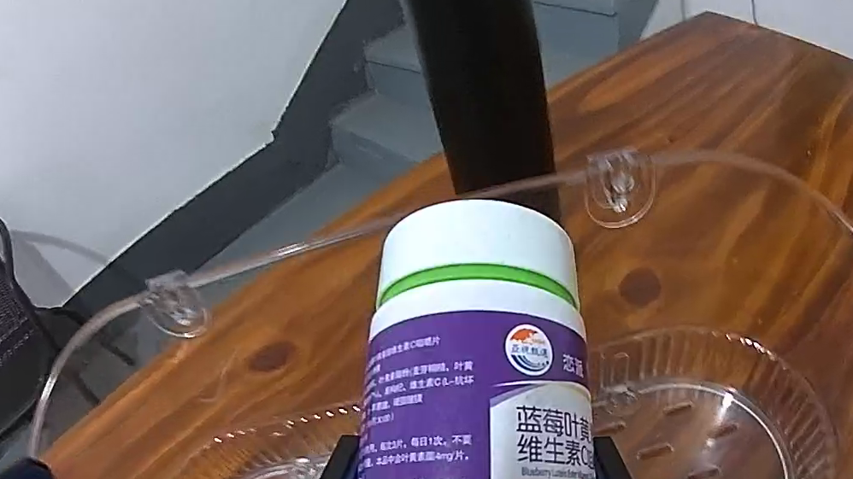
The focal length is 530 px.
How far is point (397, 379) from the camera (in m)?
0.097
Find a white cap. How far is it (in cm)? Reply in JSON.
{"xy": [454, 233], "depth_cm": 10.7}
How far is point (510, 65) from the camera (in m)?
0.233
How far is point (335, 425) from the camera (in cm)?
25.7
